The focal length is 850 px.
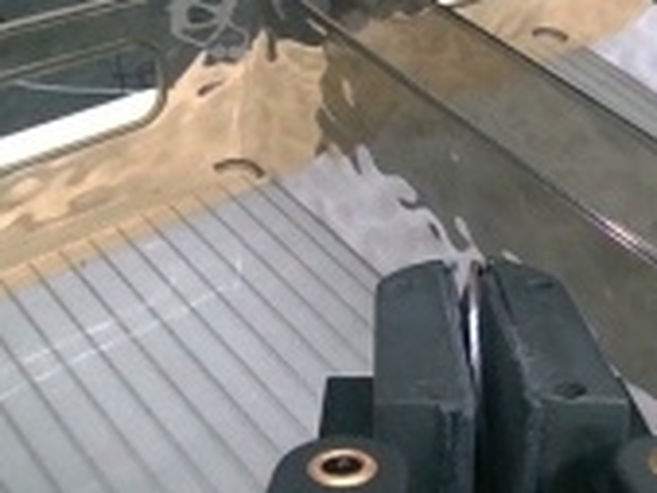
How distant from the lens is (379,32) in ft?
0.963

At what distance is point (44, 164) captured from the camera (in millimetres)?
267

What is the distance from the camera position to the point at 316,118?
0.918ft

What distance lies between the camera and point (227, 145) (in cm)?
30.9

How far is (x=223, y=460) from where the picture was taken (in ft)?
0.747

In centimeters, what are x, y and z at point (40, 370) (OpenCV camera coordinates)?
(-8.1, 3.5, 24.3)

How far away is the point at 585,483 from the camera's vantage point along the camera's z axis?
76 millimetres

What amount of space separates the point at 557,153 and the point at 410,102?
0.048 metres

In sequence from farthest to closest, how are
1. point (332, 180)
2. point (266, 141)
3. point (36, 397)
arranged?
point (266, 141)
point (332, 180)
point (36, 397)

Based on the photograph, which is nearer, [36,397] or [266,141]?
[36,397]

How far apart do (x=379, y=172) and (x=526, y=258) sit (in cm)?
6.0

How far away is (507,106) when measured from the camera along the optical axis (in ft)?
0.844

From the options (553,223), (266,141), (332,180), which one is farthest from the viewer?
(266,141)

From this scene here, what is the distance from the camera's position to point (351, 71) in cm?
25.3

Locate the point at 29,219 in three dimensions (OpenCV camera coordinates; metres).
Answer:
(-0.092, -0.008, 0.268)

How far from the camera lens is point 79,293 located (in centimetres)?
26.5

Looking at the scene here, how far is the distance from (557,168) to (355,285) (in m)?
0.075

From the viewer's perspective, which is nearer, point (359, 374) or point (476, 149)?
point (476, 149)

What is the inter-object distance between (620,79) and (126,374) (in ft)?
0.891

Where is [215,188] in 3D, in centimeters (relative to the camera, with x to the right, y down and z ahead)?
(-3.9, -2.1, 30.6)

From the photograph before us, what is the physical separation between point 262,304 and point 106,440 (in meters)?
0.065

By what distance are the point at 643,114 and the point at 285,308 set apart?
20.5cm
